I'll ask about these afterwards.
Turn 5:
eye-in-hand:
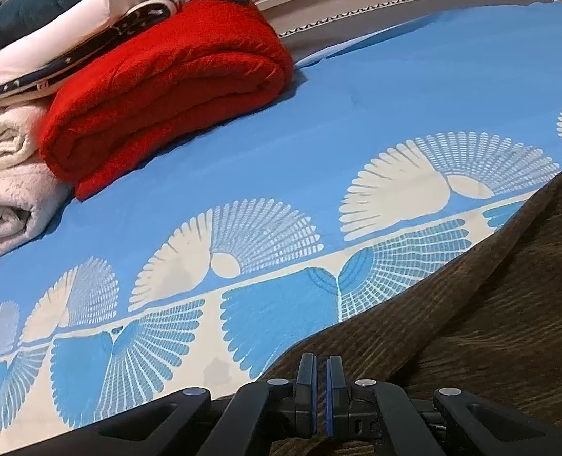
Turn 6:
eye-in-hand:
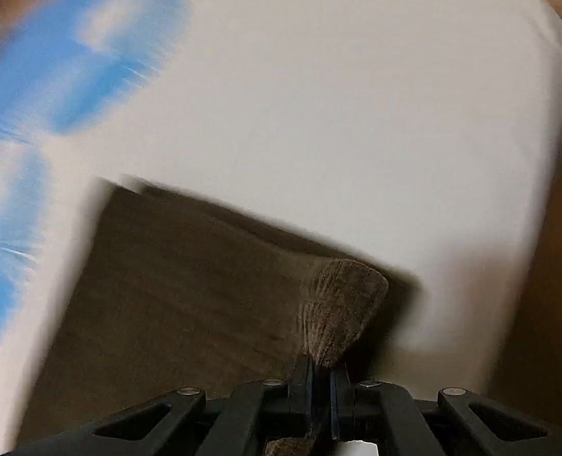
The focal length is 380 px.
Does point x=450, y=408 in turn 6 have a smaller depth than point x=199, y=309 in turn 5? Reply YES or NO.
YES.

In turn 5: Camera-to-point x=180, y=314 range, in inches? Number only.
17.2

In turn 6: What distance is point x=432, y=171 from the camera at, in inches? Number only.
9.0

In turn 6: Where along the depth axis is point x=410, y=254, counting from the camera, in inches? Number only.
8.3

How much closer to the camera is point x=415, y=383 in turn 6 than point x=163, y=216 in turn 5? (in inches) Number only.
16.9

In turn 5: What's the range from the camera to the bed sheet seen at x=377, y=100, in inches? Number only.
23.8

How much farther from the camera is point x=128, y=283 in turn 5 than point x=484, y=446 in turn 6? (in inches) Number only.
18.5

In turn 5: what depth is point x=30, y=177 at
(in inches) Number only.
30.4

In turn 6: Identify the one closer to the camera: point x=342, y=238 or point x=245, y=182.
point x=342, y=238

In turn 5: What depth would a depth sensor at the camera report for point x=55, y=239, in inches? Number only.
30.5

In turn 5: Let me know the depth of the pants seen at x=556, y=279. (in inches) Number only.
10.2

